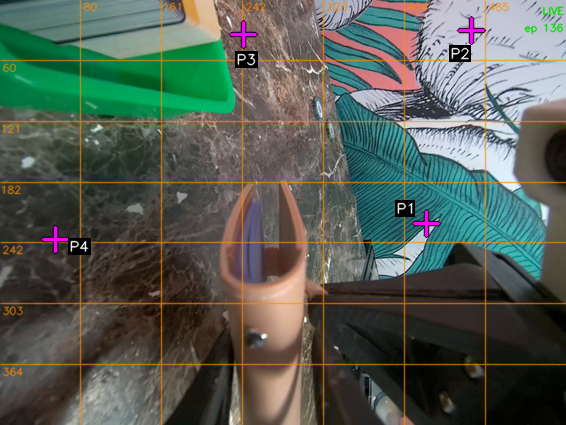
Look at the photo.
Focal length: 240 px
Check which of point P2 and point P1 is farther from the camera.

point P1

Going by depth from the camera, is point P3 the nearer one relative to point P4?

nope

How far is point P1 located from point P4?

About 26.1 in.

